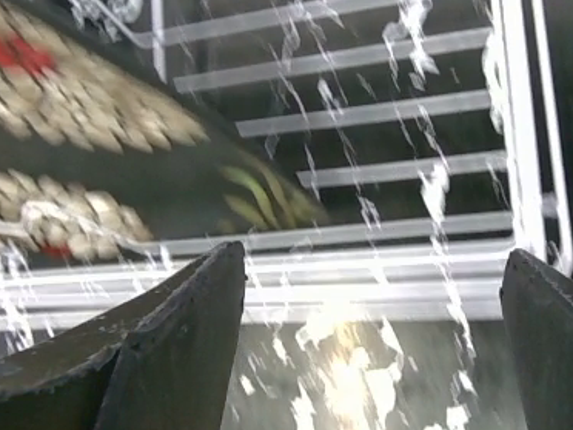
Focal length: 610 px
[request] please estimate depth for pixel 262,278
Answer in inches. Round it. Reply in plain English.
[reply] Around 14 inches.
[request] What's the distance from my viewpoint to pixel 140,5 (inches)? Round it. Reply in plain English.
[reply] Approximately 15 inches.
[request] Compute the depth of pixel 76,299 in camera coordinates. Answer in inches. Round it. Reply in plain English.
[reply] Estimated at 16 inches.
[request] Determine the distance from pixel 123,151 to pixel 262,278. Answer in inches. Round it. Reply in plain English.
[reply] My estimate is 4 inches.
[request] the depth at pixel 40,358 (inches)? Round it. Reply in plain English.
[reply] It's roughly 3 inches from the lens.
[request] Depth to pixel 550,349, please. Answer in inches. Round it. Reply in plain English.
[reply] I'd estimate 4 inches.
[request] If I'm looking through this camera, how far away is pixel 123,151 (inches)? Round it. Reply in plain English.
[reply] That's 11 inches.
